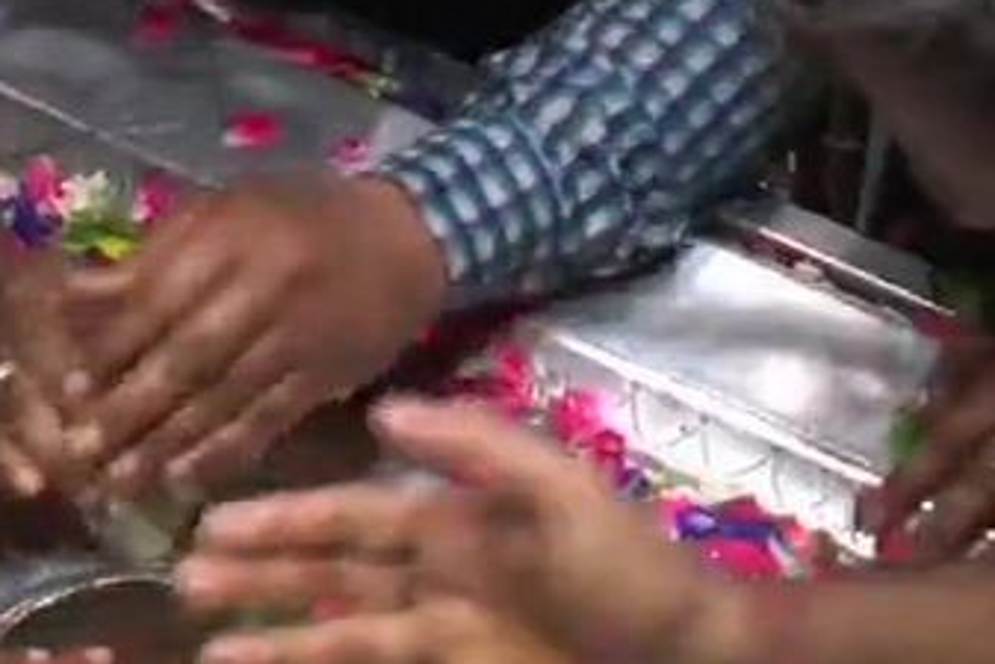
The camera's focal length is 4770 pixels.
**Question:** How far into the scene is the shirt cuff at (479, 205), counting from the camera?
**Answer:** About 6.6 ft.

